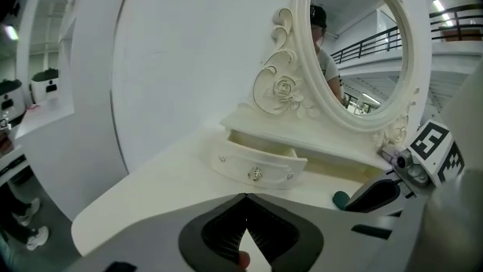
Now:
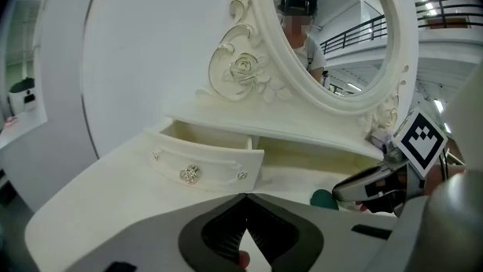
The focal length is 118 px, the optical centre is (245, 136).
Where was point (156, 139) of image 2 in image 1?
[226, 146]
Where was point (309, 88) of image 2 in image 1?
[334, 109]
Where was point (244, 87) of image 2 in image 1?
[281, 104]
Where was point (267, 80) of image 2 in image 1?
[301, 100]
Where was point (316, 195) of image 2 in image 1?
[337, 195]
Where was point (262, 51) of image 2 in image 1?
[299, 75]
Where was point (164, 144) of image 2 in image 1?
[234, 150]
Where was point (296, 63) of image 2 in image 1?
[325, 87]
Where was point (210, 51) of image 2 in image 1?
[252, 69]
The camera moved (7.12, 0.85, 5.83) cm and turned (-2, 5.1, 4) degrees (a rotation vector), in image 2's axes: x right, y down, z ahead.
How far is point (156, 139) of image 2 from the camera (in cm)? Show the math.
Same point in image 1: (226, 146)
Lens distortion: too large to triangulate
Depth by eye ≈ 13.9 cm
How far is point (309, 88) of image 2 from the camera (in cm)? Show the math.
Same point in image 1: (334, 109)
Lens distortion: too large to triangulate
Depth by eye ≈ 25.1 cm
